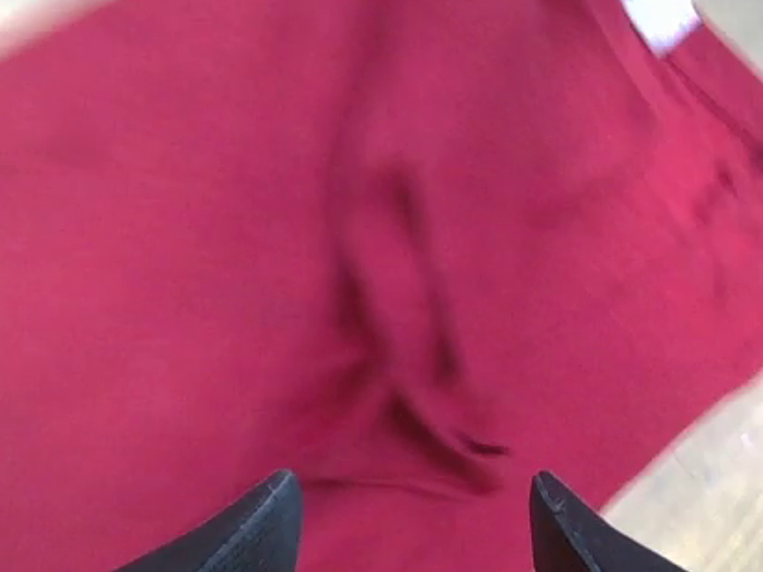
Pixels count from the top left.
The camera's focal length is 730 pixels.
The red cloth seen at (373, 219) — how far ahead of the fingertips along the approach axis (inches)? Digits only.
4.5
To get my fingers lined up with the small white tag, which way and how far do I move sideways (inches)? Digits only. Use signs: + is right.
+3.7
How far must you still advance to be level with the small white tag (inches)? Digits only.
9.1
